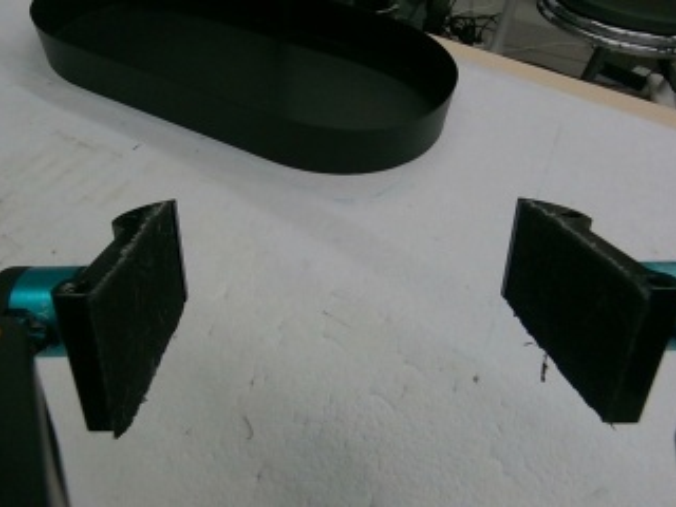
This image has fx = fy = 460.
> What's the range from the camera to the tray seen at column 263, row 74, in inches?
12.6 in.
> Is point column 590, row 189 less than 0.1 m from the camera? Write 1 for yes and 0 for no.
0
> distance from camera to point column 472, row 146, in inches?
11.4 in.
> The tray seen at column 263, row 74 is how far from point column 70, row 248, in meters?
0.185 m.
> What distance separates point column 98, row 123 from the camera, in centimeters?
26.4 cm.
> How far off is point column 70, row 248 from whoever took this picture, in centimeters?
20.1 cm.
